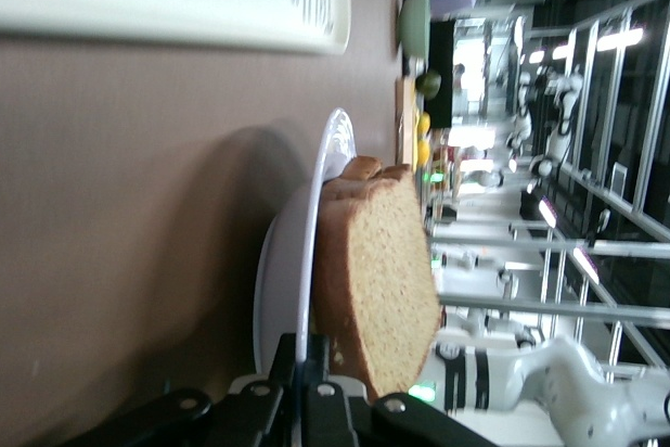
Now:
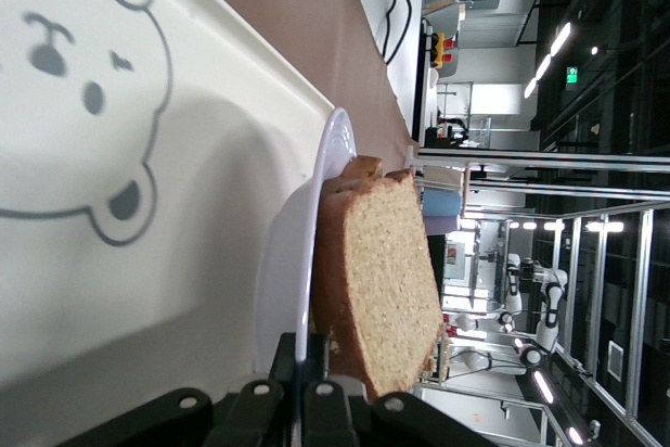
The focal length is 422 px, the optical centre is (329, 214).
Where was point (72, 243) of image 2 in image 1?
out of view
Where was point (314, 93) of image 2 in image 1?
out of view
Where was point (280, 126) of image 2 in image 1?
out of view
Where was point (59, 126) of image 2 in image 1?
out of view
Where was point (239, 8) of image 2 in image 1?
out of view
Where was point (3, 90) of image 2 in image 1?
out of view
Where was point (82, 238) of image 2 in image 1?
out of view
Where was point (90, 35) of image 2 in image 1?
out of view
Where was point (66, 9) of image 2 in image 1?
out of view
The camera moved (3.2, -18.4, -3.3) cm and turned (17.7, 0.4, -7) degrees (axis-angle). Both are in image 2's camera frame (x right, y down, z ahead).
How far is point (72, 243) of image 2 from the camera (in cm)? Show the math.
Same point in image 1: out of view, so can't triangulate
Depth by eye ≈ 13.5 cm
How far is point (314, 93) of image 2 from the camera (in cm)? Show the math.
Same point in image 1: out of view, so can't triangulate
Depth by eye ≈ 34.2 cm
